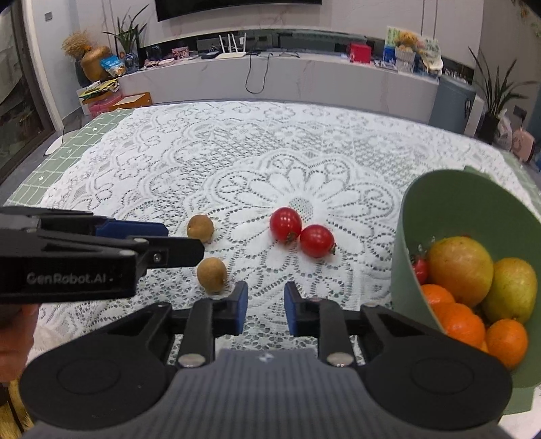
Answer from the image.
### If this photo were printed and then turned round through a half circle, which side would the yellow fruit @ (461, 267) be on, right or left?
left

### Which direction, right or left as seen in the image, should the red tomato @ (316, 238) be nudged to get it closer to the small brown fruit @ (211, 270)?
left

### Which way should the yellow fruit @ (461, 267) slide to reach the nearer side edge of the photo, right or left?
right

### To line the small brown fruit @ (211, 270) up horizontally with the red tomato @ (316, 238) in the image, which way should it slide, left or right?
right

